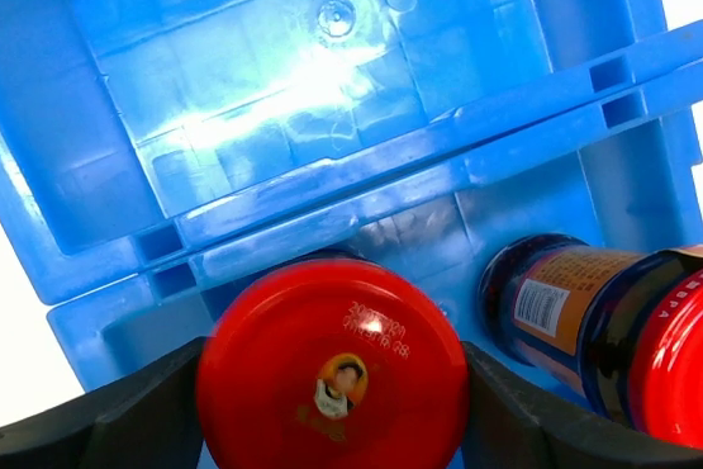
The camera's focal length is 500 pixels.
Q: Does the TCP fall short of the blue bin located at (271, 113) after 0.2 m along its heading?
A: No
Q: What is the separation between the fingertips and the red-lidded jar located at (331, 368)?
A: About 0.032 m.
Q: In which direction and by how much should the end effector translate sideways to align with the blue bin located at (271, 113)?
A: Approximately 0.032 m left.
